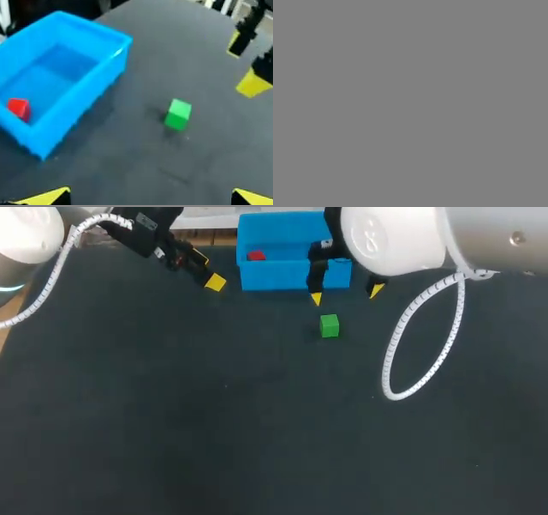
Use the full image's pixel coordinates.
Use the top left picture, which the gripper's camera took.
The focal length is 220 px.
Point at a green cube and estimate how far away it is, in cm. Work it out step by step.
Pixel: (178, 114)
Edge pixels: (172, 129), (182, 101)
Size in the image = sqrt((182 - 172)**2 + (129 - 101)**2) = 30 px
True size ~ 4.4 cm
Distance = focal length * true size / size in the image = 220 * 4.4 / 30 = 32.3 cm
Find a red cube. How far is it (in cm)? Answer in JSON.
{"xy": [19, 107], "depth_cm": 25.4}
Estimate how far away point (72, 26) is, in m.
0.362
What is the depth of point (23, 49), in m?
0.320
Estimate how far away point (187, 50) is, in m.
0.495
